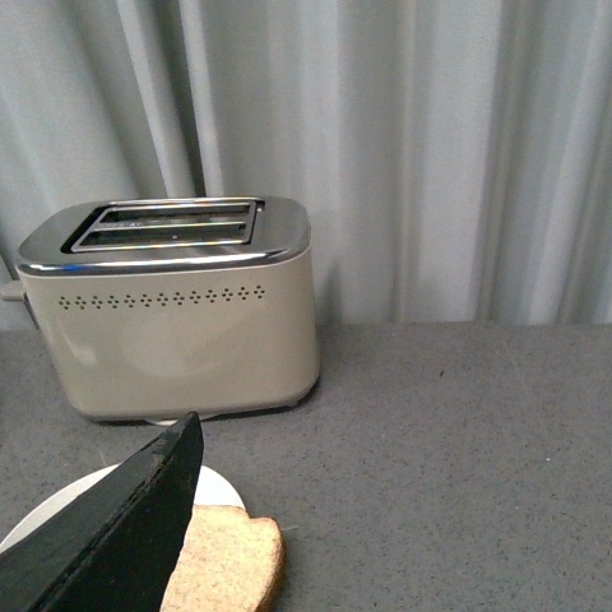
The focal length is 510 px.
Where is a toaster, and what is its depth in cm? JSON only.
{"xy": [170, 306], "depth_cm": 43.0}
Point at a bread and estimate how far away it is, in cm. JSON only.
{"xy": [232, 555], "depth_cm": 34.9}
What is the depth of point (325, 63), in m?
0.524
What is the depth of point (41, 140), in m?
0.533
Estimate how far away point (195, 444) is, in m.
0.096
